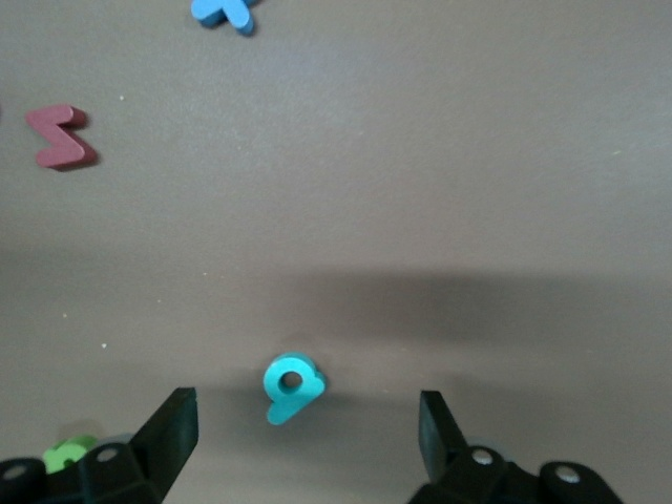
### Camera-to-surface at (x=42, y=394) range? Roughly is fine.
198 millimeters

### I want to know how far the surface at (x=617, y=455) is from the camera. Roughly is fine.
189 millimeters

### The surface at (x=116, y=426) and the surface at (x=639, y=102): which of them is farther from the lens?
The surface at (x=116, y=426)

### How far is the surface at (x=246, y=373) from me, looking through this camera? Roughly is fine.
193 millimeters

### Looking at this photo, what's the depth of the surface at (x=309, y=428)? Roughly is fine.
195 millimeters

